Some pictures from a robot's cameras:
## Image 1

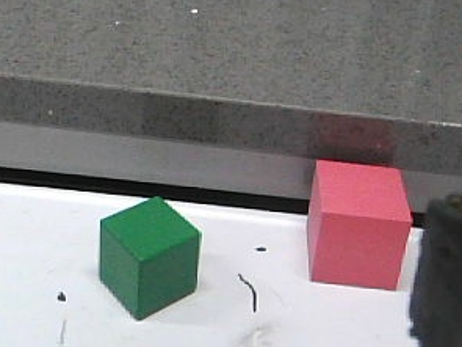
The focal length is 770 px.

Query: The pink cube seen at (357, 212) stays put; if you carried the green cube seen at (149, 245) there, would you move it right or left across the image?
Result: right
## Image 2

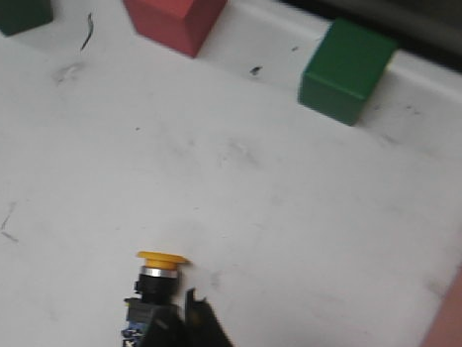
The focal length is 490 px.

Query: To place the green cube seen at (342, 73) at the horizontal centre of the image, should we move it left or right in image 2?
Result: left
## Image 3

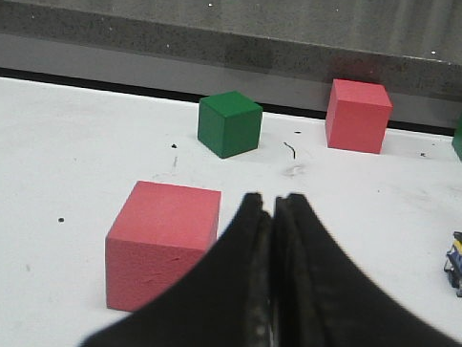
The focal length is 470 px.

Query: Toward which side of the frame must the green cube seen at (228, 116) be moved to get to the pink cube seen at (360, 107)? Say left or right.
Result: right
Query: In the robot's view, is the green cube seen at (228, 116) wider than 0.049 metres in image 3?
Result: yes
